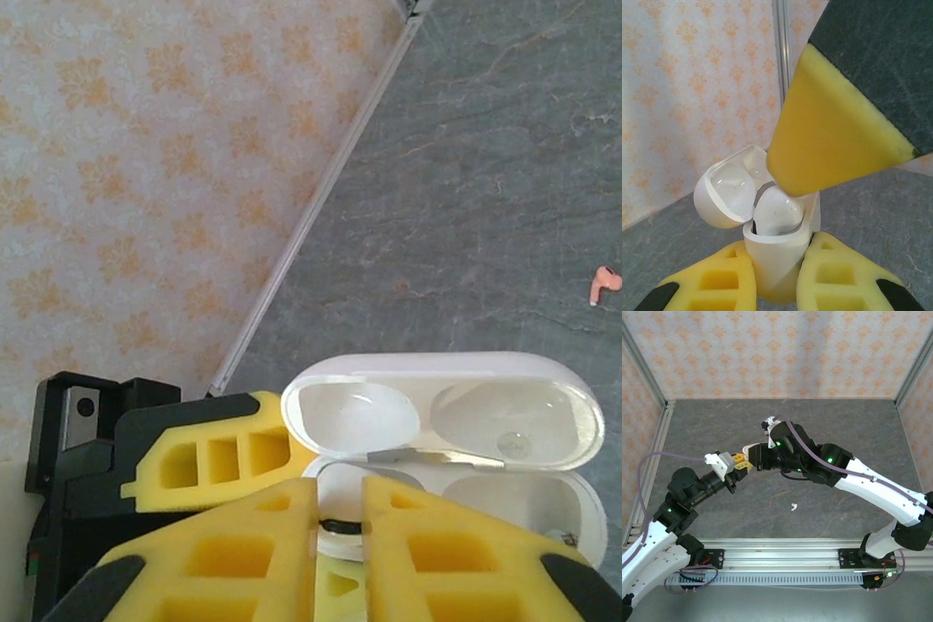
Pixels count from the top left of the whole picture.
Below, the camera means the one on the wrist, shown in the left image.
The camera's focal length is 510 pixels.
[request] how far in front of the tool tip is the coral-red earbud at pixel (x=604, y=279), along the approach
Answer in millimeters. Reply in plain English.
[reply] In the gripper's forward direction, the gap from the tips to the coral-red earbud at pixel (x=604, y=279) measures 307 millimeters.
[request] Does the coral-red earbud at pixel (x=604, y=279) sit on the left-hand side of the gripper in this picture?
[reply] No
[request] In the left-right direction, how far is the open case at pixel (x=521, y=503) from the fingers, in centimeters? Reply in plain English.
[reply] I need to move sideways to line up with the open case at pixel (x=521, y=503), and the move is 3.5 centimeters right.
